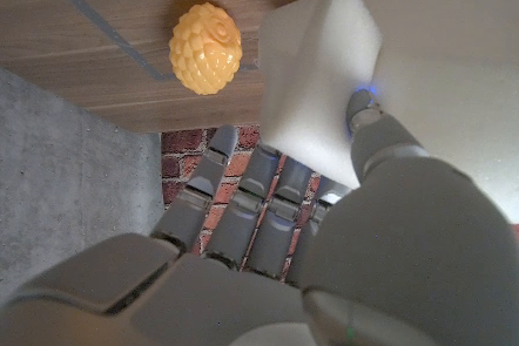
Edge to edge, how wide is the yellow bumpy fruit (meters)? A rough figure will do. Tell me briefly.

The physical width of the yellow bumpy fruit comes out to 0.09 meters.

